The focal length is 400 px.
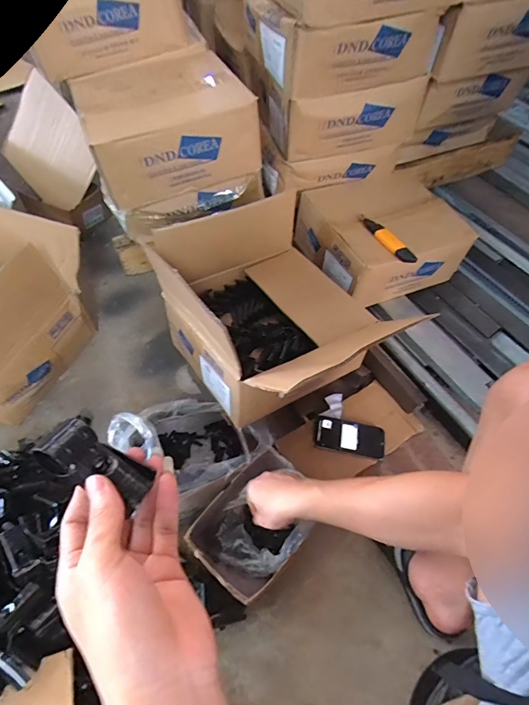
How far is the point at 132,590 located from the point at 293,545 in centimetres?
46.5

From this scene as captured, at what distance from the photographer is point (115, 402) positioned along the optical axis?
0.846 m

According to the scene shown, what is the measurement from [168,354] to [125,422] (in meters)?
0.270

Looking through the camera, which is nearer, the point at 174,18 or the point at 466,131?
the point at 174,18

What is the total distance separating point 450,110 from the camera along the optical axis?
40.64 inches

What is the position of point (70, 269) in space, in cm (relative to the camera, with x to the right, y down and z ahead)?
(-41.6, -17.9, 85.1)

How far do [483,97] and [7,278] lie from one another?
1.196 meters

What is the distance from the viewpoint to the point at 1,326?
0.732m

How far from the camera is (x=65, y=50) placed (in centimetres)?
85.1

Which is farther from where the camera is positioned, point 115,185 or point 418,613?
point 115,185

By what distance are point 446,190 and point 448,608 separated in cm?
110.1

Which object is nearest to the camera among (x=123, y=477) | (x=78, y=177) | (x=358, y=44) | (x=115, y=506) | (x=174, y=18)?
(x=115, y=506)

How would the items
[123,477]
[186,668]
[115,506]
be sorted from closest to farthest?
1. [186,668]
2. [115,506]
3. [123,477]

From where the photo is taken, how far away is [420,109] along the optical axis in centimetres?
101.0

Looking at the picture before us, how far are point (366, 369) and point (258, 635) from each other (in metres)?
0.539

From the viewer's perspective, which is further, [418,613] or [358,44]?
[358,44]

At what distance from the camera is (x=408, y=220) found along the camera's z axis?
3.165 ft

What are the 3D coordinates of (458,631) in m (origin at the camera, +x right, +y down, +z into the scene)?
(0.289, 0.417, 0.594)

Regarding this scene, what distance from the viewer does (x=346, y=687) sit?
0.599m

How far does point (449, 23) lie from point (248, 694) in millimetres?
1355

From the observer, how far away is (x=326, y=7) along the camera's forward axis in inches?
27.54

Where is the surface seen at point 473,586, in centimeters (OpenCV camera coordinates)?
(26.8, 29.9, 50.9)

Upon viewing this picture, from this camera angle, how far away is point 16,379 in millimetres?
771
